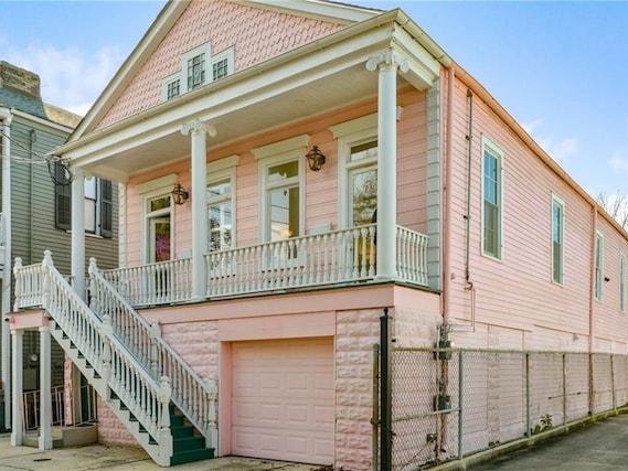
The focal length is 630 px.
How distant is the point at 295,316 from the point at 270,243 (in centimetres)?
121

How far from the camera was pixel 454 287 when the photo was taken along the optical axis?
920 cm

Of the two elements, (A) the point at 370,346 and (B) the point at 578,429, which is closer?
(A) the point at 370,346

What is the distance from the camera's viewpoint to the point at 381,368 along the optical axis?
7.02 m

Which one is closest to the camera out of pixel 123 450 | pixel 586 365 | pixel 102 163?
pixel 123 450

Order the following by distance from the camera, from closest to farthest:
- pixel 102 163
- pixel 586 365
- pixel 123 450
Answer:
pixel 123 450, pixel 102 163, pixel 586 365

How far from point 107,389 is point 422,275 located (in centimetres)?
525

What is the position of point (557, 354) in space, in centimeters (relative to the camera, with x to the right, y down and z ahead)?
(465, 227, 1199)

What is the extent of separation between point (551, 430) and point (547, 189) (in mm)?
5098

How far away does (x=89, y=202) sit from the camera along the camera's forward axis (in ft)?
56.5

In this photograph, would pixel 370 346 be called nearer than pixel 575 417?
Yes

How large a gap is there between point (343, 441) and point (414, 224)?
3.19m

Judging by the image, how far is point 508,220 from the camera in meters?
11.4

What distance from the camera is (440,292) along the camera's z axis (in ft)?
29.2

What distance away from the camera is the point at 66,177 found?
16.4 m

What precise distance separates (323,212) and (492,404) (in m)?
4.17

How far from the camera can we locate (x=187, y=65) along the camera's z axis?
40.2 ft

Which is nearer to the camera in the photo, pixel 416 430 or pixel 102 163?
pixel 416 430

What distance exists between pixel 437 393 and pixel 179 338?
4497mm

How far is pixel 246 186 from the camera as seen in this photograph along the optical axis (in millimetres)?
11686

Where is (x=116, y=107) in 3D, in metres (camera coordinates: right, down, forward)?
(-4.15, -2.69, 13.37)

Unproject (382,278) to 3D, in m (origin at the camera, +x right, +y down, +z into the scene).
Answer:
(0.87, 0.54, 7.97)

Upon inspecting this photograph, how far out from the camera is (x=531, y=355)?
39.1 feet
